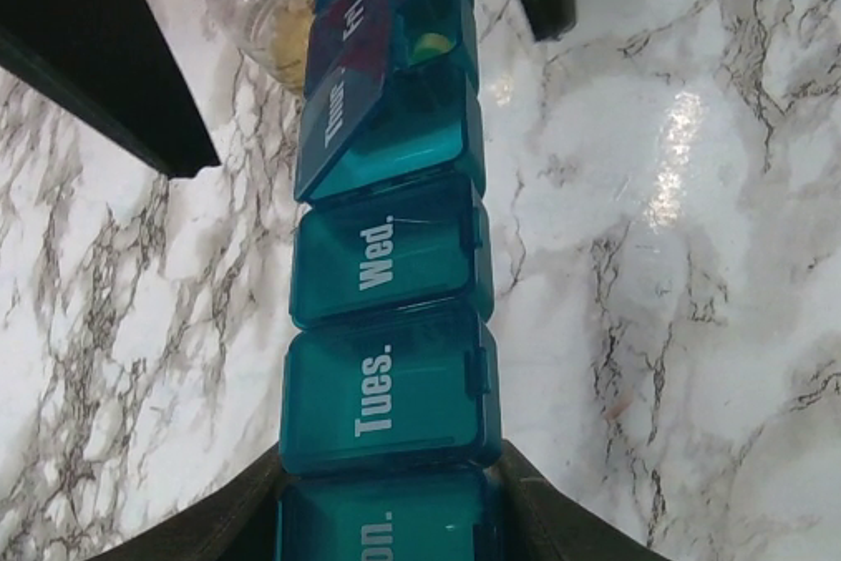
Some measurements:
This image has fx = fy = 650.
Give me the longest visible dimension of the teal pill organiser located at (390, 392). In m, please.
0.040
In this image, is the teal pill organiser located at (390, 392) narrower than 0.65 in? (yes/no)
no
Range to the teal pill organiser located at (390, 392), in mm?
113
